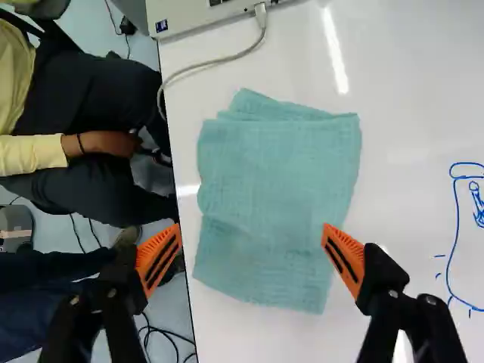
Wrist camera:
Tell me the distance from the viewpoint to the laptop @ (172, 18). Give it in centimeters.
25.5 cm.

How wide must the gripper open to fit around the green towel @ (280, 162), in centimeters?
16.9 cm.

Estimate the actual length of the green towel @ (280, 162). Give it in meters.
0.240 m.

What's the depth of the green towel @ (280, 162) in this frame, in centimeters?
21.3 cm.

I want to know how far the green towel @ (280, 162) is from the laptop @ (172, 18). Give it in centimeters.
26.3 cm.

